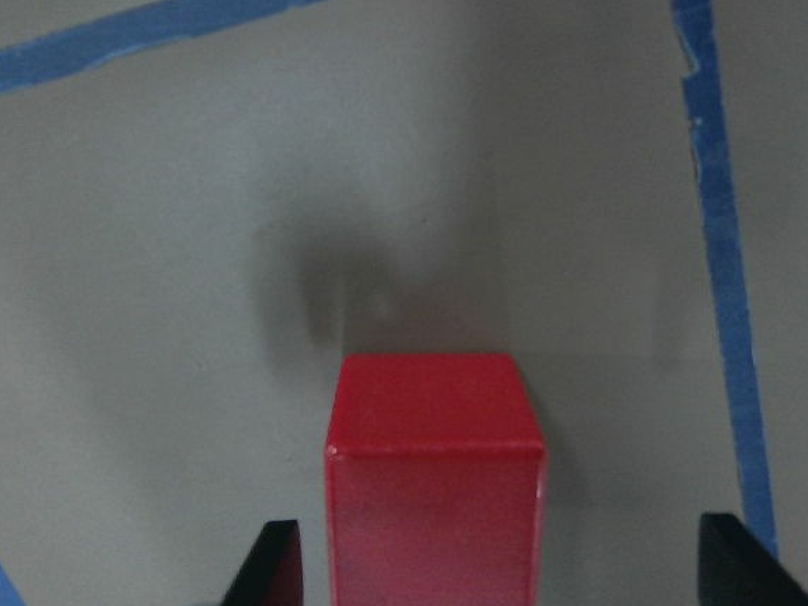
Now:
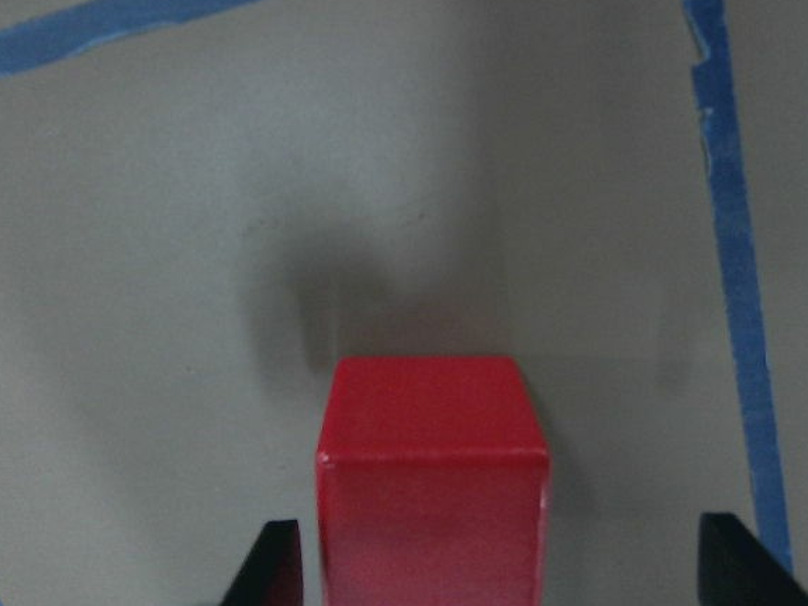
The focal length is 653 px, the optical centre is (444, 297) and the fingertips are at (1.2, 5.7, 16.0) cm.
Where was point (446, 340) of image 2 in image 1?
[447, 338]
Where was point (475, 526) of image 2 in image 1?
[475, 515]
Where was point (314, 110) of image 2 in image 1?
[322, 120]
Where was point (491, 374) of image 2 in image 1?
[490, 370]
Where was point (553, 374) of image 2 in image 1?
[550, 370]
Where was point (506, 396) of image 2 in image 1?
[504, 392]
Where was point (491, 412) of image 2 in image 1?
[491, 407]
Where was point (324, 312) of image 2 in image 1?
[331, 311]
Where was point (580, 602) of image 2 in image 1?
[575, 588]
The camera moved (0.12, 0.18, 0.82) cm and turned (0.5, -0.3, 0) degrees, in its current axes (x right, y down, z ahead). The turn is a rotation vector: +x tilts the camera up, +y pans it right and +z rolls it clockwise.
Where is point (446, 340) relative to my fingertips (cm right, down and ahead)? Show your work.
Same point in image 1: (447, 338)
Lens distortion: small
Corrected for the turn = (447, 338) rotated by (-0.5, 0.3, 0) degrees = (450, 344)
Shift in x = 450 - 446 = 4 px, too small to triangulate
Depth by eye ≈ 18.1 cm
Right of the camera = (x - centre x) · depth / focal length = (446 - 444) · 18.1 / 653 = 0.1 cm
Down from the camera = (y - centre y) · depth / focal length = (340 - 297) · 18.1 / 653 = 1.2 cm
From the fingertips = (right, down, depth) - fingertips = (0.1, 1.2, 18.1) - (1.2, 5.7, 16.0) = (-1.1, -4.5, 2.1) cm
Between the fingers? no
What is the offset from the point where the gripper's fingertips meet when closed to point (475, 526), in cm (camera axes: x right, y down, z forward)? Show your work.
Same point in image 1: (475, 515)
Lens distortion: small
Corrected for the turn = (475, 515) rotated by (-0.5, 0.3, 0) degrees = (479, 521)
Shift in y = 521 - 526 = -5 px, too small to triangulate
Depth by eye ≈ 13.7 cm
Right of the camera = (x - centre x) · depth / focal length = (475 - 444) · 13.7 / 653 = 0.7 cm
Down from the camera = (y - centre y) · depth / focal length = (526 - 297) · 13.7 / 653 = 4.8 cm
From the fingertips = (right, down, depth) - fingertips = (0.7, 4.8, 13.7) - (1.2, 5.7, 16.0) = (-0.5, -0.9, -2.3) cm
Between the fingers? maybe
